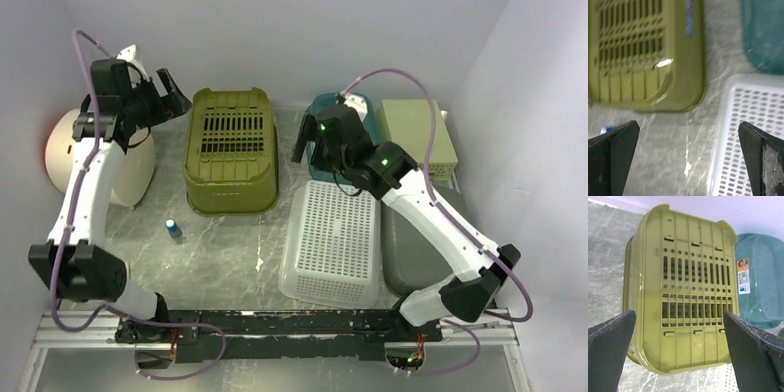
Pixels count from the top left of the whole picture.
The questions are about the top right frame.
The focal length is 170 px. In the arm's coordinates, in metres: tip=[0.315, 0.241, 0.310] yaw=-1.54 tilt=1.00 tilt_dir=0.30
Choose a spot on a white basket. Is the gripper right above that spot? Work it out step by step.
White basket: at (764, 107)
Going straight down, the gripper lands at: (733, 119)
Offset right in the picture ≈ 0.056 m
Offset up in the picture ≈ 0.021 m
Picture right, in the arm's axes = (cos(yaw), sin(yaw)) = (cos(-1.54), sin(-1.54)) = (0.031, -1.000)
Picture up, in the arm's axes = (-sin(yaw), cos(yaw)) = (1.000, 0.031)
Move = offset right × picture right + offset up × picture up = 0.056 × (0.031, -1.000) + 0.021 × (1.000, 0.031) = (0.023, -0.055) m
New position = tip + move = (0.315, 0.241) + (0.023, -0.055) = (0.338, 0.186) m
Length of the move = √(0.023² + (-0.055)²) = 0.060 m
Lined up (within 0.02 m)? 0.060 ≥ 0.02, so no
